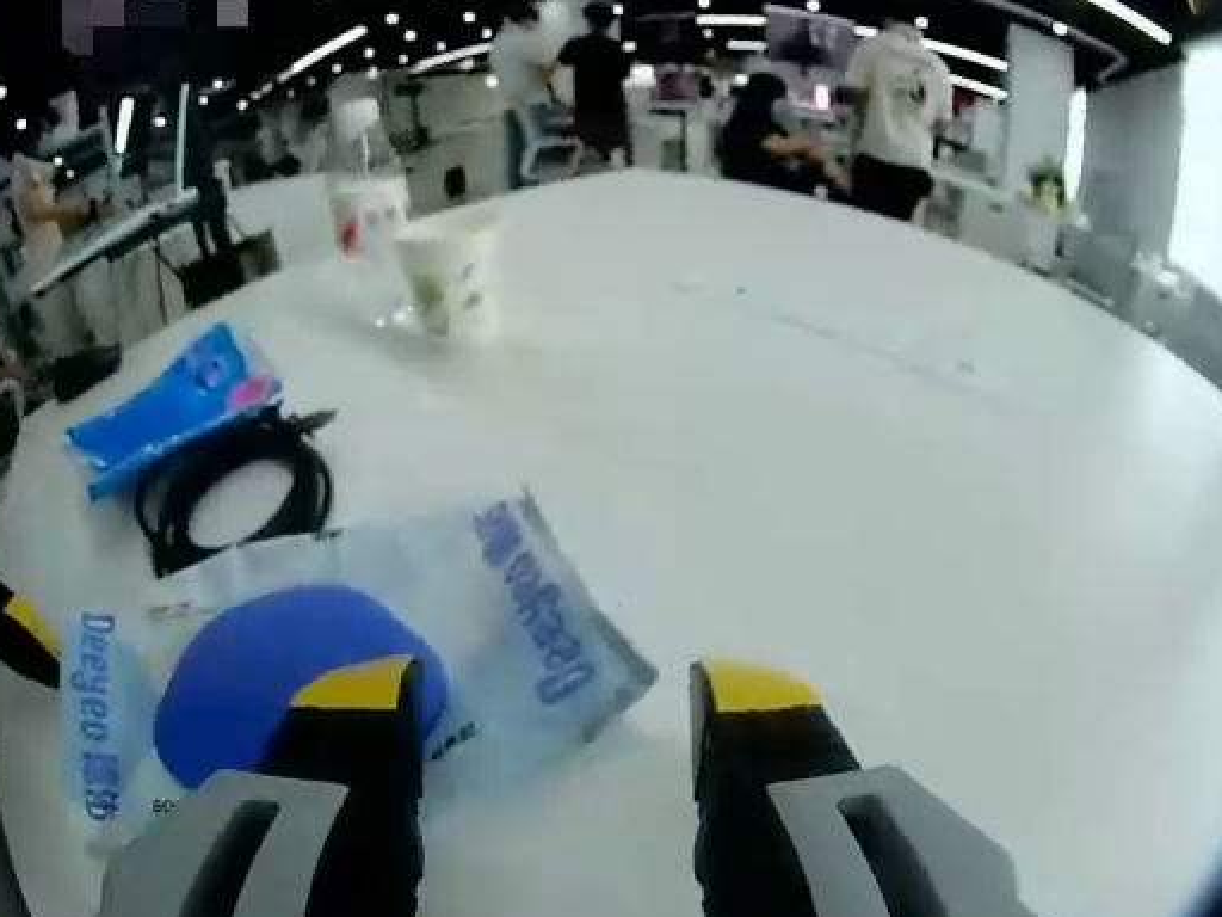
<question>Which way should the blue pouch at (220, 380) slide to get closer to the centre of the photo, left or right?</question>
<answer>right</answer>
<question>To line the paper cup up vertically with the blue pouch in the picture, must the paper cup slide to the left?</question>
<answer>yes</answer>
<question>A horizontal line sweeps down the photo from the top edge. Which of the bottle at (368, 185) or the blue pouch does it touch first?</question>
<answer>the bottle</answer>
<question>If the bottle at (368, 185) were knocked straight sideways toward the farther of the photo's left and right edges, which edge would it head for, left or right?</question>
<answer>right</answer>
